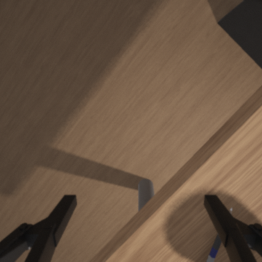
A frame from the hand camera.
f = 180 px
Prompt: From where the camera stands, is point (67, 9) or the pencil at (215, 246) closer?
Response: the pencil at (215, 246)

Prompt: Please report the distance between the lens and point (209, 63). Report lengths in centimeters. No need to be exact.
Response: 92 cm

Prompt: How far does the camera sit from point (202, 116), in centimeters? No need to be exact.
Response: 99 cm

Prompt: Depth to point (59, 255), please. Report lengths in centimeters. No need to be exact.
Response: 126 cm

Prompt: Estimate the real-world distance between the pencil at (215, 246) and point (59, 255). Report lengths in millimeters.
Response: 1382 mm

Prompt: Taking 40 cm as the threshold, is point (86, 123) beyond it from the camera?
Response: yes

